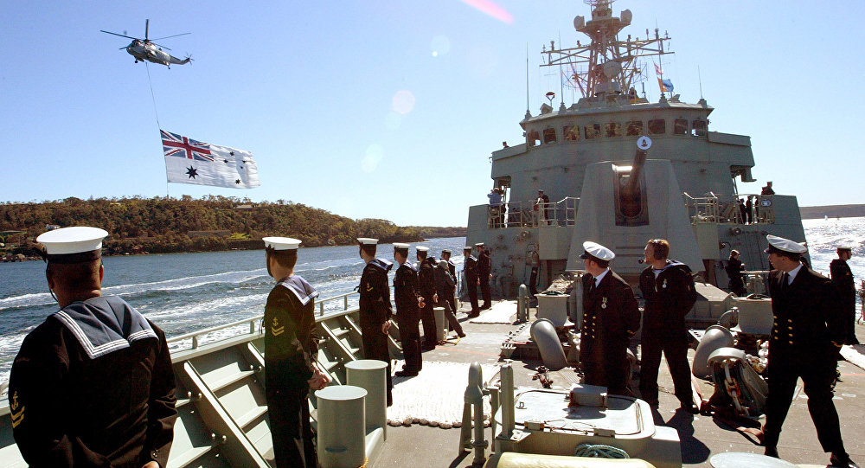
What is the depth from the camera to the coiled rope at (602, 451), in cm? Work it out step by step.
Opposite edges: (574, 451), (627, 453)
True span parallel to the image plane ≈ 23.2 cm
Span in pixels = √((627 − 574)² + (453 − 451)²) = 53 px
Focal length ≈ 510 px
Depth = focal length × true span / span in pixels = 510 × 23.2 / 53 = 223.2 cm
